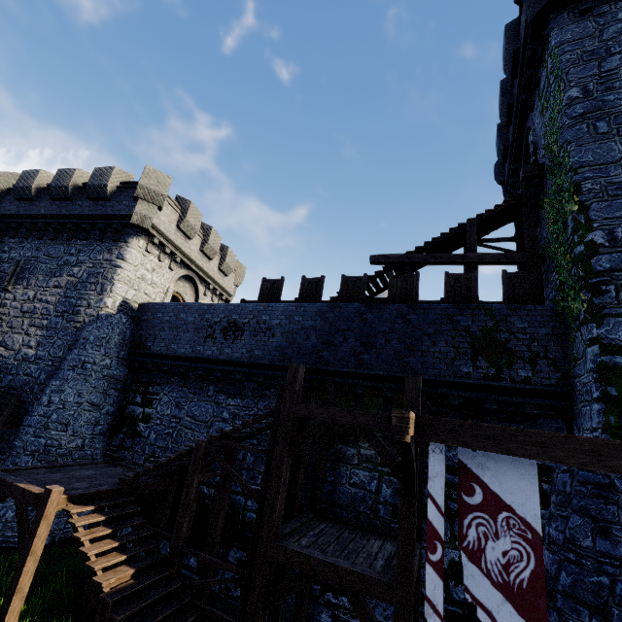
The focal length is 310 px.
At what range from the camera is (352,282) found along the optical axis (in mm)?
13188

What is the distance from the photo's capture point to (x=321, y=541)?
768 cm

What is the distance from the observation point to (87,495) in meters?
8.17

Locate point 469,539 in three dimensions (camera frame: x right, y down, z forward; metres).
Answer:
(2.39, 3.44, 4.67)

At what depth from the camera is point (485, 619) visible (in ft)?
14.2

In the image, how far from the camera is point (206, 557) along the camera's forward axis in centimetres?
764

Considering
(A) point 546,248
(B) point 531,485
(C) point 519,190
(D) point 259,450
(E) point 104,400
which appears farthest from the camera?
(C) point 519,190

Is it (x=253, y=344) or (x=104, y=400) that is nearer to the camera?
(x=253, y=344)

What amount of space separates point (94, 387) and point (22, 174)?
13724mm

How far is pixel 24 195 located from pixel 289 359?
17.9 metres

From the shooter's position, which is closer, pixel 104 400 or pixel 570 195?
pixel 570 195

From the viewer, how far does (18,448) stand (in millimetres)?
12047

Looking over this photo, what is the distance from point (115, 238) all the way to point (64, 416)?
27.8ft

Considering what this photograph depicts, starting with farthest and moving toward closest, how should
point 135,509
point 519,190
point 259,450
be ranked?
point 519,190 → point 135,509 → point 259,450

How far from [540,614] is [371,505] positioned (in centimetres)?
596

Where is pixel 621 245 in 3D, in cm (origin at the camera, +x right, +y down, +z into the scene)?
(735, -155, 736)

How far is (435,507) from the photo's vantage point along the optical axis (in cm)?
480

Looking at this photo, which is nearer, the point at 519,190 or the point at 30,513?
the point at 30,513

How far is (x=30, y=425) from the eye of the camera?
1231cm

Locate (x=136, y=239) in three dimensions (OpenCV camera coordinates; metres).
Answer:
(-8.87, -3.63, 15.82)

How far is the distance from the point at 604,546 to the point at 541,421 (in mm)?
4058

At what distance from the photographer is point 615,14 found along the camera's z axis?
9.48m

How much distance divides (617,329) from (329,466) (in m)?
8.60
